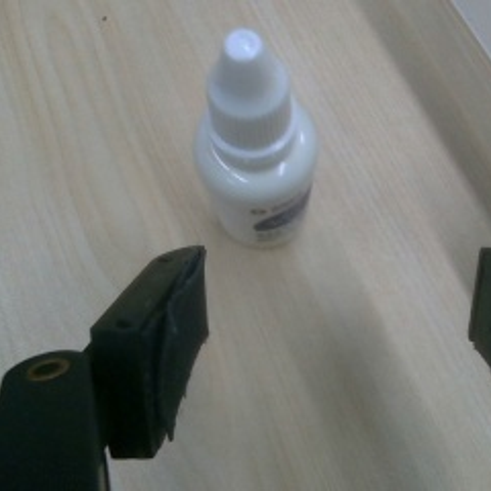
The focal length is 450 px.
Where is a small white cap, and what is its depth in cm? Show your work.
Position in the image: (248, 78)
Endpoints: (242, 29), (254, 149)
Span in the image = √((254 − 242)² + (149 − 29)²) = 121 px
Real span ≈ 2.5 cm
Distance = focal length × real span / span in the image = 450 × 2.5 / 121 = 9.3 cm
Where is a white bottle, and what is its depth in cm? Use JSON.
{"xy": [254, 150], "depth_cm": 10.0}
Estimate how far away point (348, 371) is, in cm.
14.3
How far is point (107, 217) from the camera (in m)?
0.152
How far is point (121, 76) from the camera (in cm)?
16.5
